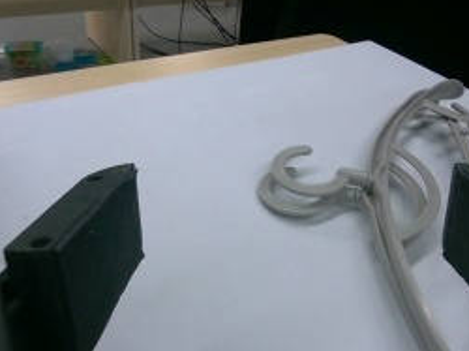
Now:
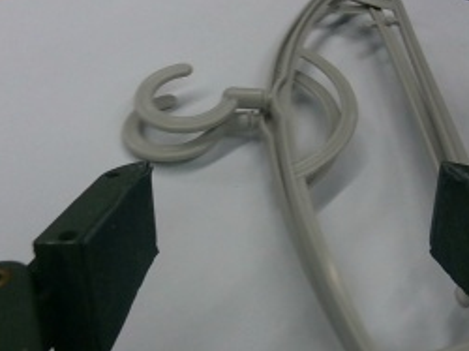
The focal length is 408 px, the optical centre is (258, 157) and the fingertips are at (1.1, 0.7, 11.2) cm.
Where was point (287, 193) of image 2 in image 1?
[387, 248]
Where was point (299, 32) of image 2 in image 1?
[393, 131]
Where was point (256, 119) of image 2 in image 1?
[360, 193]
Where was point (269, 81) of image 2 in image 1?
[369, 167]
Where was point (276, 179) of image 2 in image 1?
[377, 238]
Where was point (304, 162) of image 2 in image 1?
[399, 230]
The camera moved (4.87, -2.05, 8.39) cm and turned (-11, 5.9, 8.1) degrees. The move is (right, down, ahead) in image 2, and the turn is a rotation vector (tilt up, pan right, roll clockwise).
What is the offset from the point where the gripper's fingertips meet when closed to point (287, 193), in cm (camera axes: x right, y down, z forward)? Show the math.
Match in image 1: (387, 248)
Lens distortion: small
With the camera's turn undone = (387, 248) rotated by (11, -5.9, -8.1) degrees = (346, 152)
Disparity in x = 346 - 287 = 59 px
Pixels from centre = 346 - 258 = 88 px
Depth = (focal length * move right - pixels from centre * move ahead) / disparity = (408 * 4.87 - 88 * 8.39) / 59 = (1986.96 - 738.32) / 59 = 1248.64 / 59 = 21.2 cm
Right of the camera = (x - centre x) * depth / focal length = (287 - 258) * 21.2 / 408 = 1.5 cm
Down from the camera = (y - centre y) * depth / focal length = (193 - 157) * 21.2 / 408 = 1.9 cm
From the fingertips = (right, down, depth) - fingertips = (1.5, 1.9, 21.2) - (1.1, 0.7, 11.2) = (0.4, 1.2, 10.0) cm
Between the fingers? no
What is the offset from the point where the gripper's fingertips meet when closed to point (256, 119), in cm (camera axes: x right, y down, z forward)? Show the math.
Match in image 1: (360, 193)
Lens distortion: small
With the camera's turn undone = (360, 193) rotated by (11, -5.9, -8.1) degrees = (315, 103)
Disparity in x = 315 - 256 = 59 px
Pixels from centre = 315 - 258 = 57 px
Depth = (focal length * move right - pixels from centre * move ahead) / disparity = (408 * 4.87 - 57 * 8.39) / 59 = (1986.96 - 478.23) / 59 = 1508.73 / 59 = 25.6 cm
Right of the camera = (x - centre x) * depth / focal length = (256 - 258) * 25.6 / 408 = -0.1 cm
Down from the camera = (y - centre y) * depth / focal length = (119 - 157) * 25.6 / 408 = -2.4 cm
From the fingertips = (right, down, depth) - fingertips = (-0.1, -2.4, 25.6) - (1.1, 0.7, 11.2) = (-1.2, -3.1, 14.4) cm
Between the fingers? no
